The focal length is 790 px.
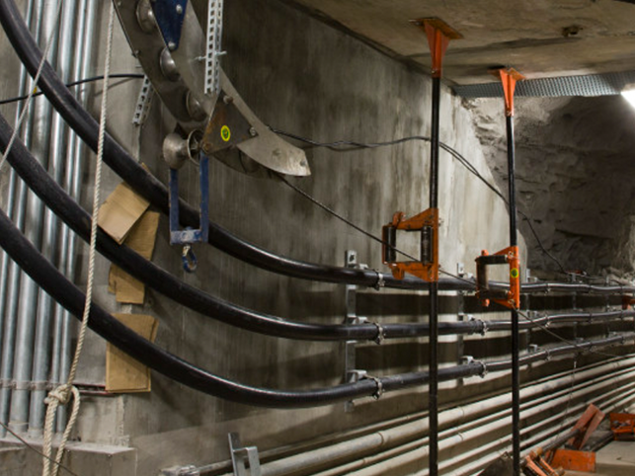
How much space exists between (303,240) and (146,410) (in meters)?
1.23

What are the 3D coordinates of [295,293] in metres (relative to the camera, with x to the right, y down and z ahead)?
(-0.10, 0.26, 3.63)

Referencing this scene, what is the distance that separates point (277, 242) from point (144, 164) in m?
0.91

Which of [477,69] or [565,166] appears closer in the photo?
[477,69]

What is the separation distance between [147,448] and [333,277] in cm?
116

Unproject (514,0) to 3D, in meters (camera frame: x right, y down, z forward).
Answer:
(0.91, -1.10, 3.59)

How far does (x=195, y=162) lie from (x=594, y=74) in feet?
10.3

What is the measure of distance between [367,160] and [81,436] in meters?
2.15

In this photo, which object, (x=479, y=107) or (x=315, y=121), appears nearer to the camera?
(x=315, y=121)

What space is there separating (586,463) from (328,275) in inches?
140

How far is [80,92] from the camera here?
280cm

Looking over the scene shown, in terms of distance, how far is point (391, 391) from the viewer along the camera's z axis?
13.4ft

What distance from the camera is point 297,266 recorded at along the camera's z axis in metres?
3.31

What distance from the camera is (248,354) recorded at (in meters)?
3.31

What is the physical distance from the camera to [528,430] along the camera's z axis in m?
6.02

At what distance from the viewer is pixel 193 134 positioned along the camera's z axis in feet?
8.30

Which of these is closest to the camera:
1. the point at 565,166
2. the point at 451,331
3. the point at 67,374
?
the point at 67,374

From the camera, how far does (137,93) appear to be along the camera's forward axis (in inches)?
111

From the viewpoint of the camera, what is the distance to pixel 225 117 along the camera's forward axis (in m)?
2.46

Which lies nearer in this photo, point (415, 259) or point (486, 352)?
point (415, 259)

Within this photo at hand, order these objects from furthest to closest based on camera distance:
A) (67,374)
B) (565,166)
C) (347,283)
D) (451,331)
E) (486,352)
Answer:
(565,166) → (486,352) → (451,331) → (347,283) → (67,374)

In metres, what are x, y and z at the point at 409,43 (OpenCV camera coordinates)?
(0.51, -1.07, 4.29)

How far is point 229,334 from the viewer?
3198 mm
